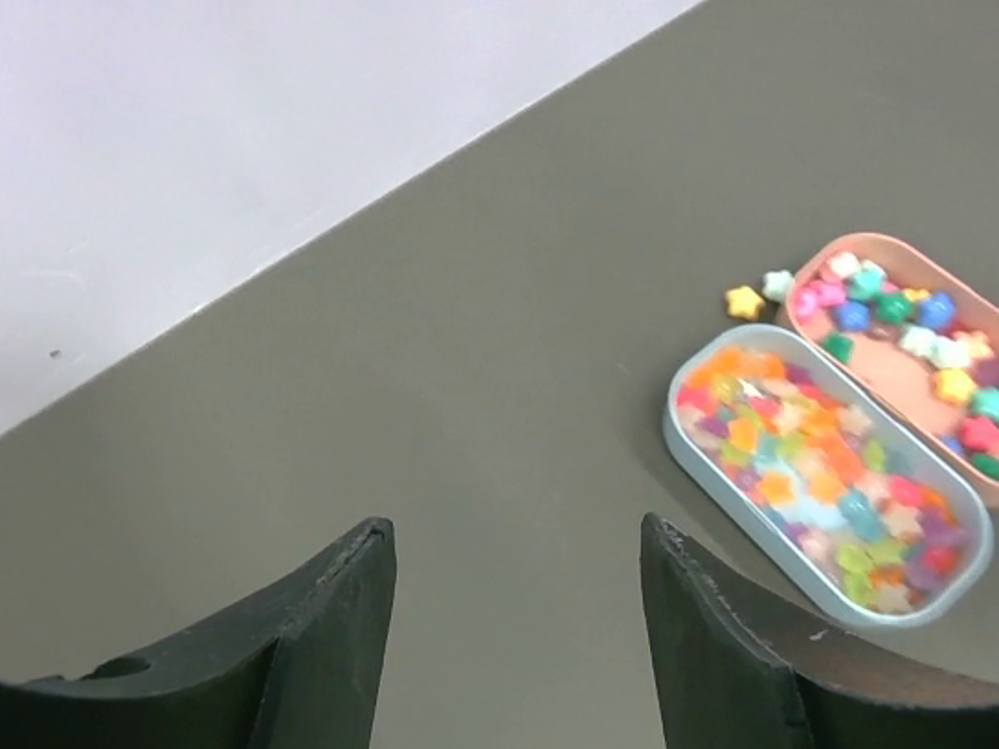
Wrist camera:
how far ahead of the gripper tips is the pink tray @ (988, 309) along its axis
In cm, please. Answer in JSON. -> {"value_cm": 27.1}
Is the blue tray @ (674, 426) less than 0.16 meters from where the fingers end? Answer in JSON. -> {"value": false}
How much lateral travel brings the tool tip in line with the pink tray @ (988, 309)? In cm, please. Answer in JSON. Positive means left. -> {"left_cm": -29.5}
